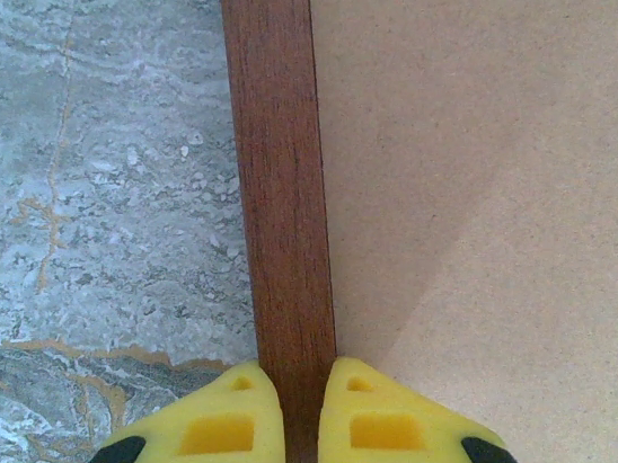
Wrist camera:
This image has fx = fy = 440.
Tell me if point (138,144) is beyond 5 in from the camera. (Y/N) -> N
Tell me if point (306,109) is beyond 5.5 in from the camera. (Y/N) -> N
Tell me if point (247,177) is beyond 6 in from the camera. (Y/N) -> N
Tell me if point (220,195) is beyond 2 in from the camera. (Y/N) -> Y
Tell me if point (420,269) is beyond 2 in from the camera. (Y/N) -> Y
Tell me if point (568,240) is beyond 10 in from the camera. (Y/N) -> N
